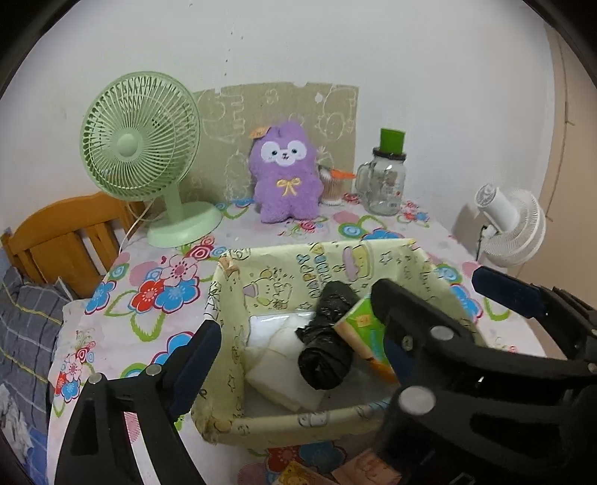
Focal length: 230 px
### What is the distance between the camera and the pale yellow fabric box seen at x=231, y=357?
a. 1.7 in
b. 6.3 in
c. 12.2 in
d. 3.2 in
b

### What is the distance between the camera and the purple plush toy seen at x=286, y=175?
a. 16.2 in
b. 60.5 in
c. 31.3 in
a

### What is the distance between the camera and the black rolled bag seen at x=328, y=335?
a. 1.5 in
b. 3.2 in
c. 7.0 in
c

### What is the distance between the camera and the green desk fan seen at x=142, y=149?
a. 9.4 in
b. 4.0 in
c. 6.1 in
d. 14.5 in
a

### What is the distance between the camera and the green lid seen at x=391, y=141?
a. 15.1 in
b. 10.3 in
a

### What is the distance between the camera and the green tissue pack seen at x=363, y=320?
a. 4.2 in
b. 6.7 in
b

